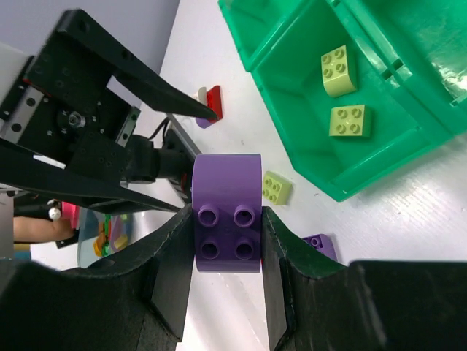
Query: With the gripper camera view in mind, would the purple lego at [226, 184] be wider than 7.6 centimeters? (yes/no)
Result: no
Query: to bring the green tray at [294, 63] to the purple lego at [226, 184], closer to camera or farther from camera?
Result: closer
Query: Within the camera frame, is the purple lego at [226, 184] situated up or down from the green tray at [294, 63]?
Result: down
